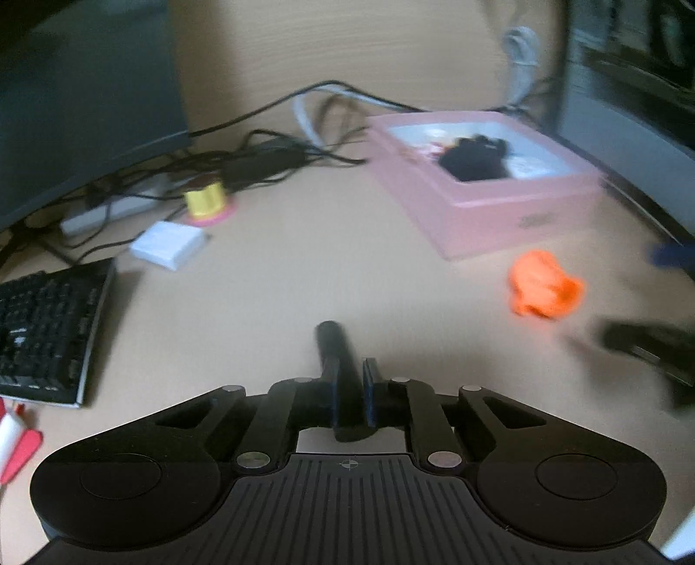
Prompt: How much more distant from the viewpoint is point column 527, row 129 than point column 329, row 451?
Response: The distance from the camera to point column 527, row 129 exceeds that to point column 329, row 451 by 17.6 cm.

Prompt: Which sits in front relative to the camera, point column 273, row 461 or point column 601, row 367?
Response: Between point column 273, row 461 and point column 601, row 367, the lens is nearest to point column 273, row 461.

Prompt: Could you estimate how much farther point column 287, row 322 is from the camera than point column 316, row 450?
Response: From the viewpoint, point column 287, row 322 is farther than point column 316, row 450 by approximately 6.7 cm.

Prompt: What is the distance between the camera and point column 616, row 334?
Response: Point column 616, row 334 sits 18.7 cm from the camera.

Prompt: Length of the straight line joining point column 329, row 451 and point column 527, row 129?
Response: The 3D distance between point column 329, row 451 and point column 527, row 129 comes to 41.1 cm.

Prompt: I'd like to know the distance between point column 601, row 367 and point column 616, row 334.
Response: Point column 616, row 334 lies at a distance from point column 601, row 367 of about 3.8 cm.

